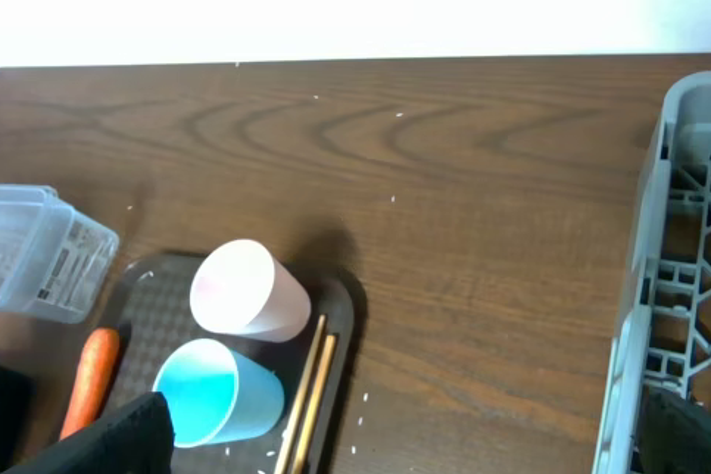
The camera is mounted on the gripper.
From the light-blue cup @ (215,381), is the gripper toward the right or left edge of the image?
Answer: Right.
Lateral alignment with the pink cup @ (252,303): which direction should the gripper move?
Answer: Left.
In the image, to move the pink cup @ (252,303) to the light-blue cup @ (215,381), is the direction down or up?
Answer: Down.
